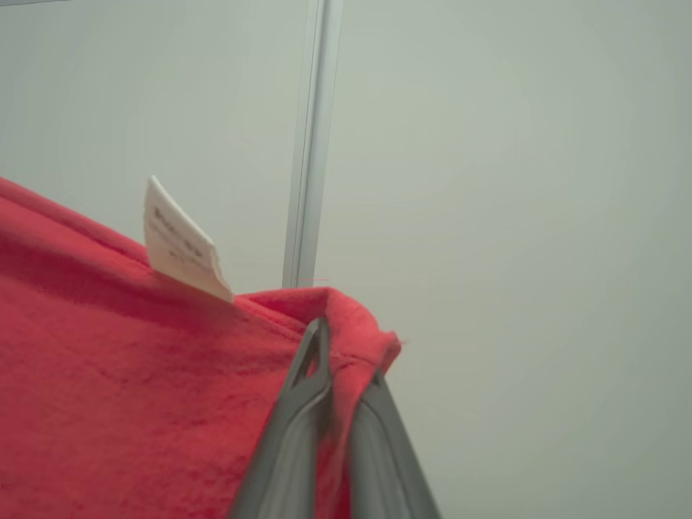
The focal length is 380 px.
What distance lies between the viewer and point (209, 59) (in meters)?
0.742

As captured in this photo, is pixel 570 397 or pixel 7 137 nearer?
pixel 570 397

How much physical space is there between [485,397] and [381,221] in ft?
1.153

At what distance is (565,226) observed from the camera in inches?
24.41

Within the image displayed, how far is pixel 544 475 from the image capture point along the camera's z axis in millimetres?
615

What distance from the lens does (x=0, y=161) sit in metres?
0.835

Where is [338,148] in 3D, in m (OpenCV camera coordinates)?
(-0.015, -0.196, 0.687)

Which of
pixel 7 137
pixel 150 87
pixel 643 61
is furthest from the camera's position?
pixel 7 137

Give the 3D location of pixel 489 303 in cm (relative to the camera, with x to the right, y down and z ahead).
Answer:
(23.9, 7.5, 63.7)

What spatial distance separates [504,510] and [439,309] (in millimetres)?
370

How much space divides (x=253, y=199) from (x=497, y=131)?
1.442ft

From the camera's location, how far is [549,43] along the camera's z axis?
628 millimetres

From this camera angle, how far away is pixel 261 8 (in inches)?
28.49

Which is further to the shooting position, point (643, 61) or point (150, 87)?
point (150, 87)

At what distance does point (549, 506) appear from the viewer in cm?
61.1

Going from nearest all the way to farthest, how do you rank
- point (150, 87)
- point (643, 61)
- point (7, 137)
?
point (643, 61) < point (150, 87) < point (7, 137)

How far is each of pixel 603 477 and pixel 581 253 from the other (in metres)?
0.372

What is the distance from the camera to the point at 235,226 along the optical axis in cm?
72.6

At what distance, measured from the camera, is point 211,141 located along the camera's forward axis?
0.737 m

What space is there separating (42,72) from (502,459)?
122.5 centimetres

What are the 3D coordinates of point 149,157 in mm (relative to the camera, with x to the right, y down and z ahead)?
(-400, -207, 761)

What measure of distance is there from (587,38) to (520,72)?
0.353 feet

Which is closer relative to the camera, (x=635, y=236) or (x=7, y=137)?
(x=635, y=236)
